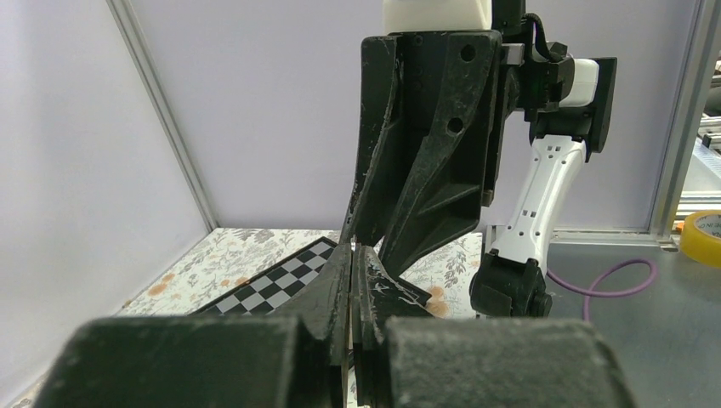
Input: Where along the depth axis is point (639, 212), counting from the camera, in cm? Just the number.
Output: 66.3
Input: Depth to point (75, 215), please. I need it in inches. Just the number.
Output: 27.8
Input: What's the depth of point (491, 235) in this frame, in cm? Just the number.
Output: 74.8
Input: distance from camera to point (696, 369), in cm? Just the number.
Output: 43.7
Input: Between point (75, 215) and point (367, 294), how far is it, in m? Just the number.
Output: 0.832
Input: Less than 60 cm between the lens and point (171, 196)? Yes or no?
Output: No.
